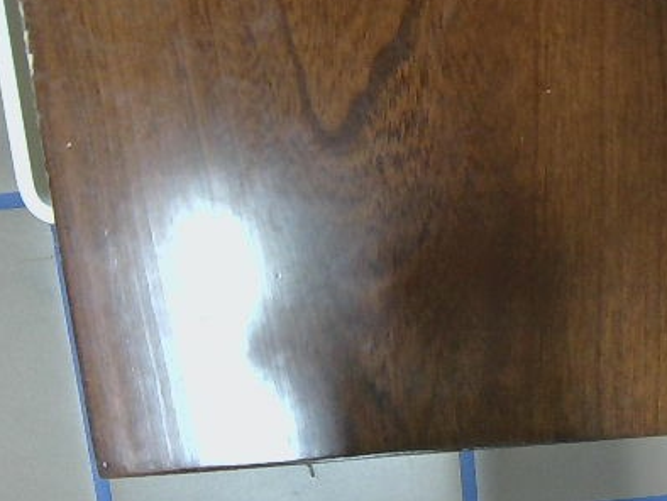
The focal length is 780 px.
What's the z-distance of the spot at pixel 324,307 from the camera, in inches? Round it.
It's about 11 inches away.
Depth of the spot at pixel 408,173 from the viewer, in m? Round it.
0.27 meters from the camera.
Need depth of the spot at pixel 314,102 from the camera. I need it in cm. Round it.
It's 27 centimeters away.
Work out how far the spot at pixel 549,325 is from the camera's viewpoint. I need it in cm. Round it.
Its depth is about 27 centimeters.
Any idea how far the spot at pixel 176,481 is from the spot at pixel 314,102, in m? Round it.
Looks like 0.34 meters.
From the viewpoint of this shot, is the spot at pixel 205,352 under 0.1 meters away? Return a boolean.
False
